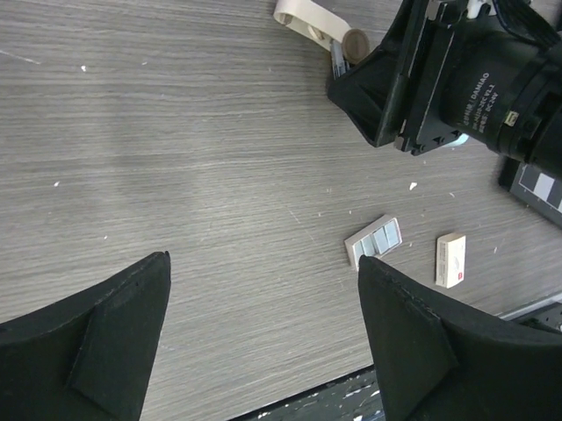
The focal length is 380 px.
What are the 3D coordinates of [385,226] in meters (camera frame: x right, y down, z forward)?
(0.099, 0.015, 0.363)

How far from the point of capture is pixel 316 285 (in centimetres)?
35.0

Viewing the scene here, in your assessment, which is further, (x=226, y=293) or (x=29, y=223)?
(x=226, y=293)

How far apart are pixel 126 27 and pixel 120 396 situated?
220 millimetres

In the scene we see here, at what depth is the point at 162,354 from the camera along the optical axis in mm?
286

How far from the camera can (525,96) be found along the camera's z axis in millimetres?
185

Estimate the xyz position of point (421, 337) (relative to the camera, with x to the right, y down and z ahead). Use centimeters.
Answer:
(3.2, 2.9, 8.7)

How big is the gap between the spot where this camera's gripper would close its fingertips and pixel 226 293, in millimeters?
166

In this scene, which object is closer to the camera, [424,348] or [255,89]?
[424,348]

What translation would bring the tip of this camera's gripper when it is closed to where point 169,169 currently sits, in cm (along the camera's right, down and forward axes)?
(-7.1, -4.7, 11.4)

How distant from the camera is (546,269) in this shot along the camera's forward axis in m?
0.564

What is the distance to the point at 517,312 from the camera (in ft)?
1.787

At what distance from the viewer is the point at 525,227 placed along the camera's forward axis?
1.682 ft

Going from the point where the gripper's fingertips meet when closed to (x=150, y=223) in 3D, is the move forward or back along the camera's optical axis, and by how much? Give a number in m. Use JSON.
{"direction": "forward", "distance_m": 0.114}

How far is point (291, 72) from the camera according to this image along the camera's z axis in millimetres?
297

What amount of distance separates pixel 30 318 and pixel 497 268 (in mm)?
539

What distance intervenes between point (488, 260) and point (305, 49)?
1.179ft

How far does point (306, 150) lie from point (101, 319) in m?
0.251

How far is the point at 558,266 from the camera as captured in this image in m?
0.582

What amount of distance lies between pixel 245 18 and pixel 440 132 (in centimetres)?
15.6

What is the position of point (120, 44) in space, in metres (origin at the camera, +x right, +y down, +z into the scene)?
(-0.100, -0.104, 0.233)

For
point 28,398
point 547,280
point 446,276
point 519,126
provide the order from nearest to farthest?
point 28,398 → point 519,126 → point 446,276 → point 547,280

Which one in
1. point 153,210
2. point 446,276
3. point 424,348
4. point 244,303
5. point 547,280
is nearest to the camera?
point 424,348

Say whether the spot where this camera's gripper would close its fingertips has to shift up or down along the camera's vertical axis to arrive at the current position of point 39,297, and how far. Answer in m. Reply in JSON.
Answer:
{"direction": "down", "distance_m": 0.037}

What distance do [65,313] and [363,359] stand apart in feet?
1.221

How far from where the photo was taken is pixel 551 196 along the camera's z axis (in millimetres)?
490

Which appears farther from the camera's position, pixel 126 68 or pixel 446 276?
pixel 446 276
